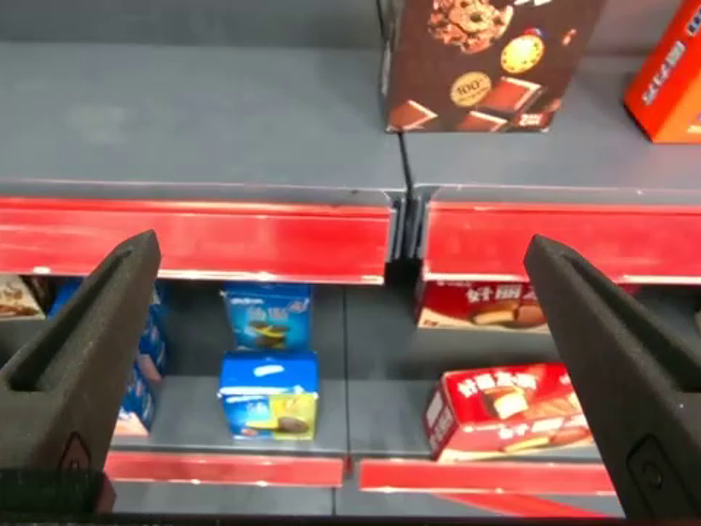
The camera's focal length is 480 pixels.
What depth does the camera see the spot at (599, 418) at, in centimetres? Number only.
10

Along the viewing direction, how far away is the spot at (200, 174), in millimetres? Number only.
231

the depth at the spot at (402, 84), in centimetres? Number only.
24

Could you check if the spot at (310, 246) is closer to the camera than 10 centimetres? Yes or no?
no

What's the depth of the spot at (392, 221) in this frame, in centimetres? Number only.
23

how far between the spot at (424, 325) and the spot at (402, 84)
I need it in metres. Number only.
0.44

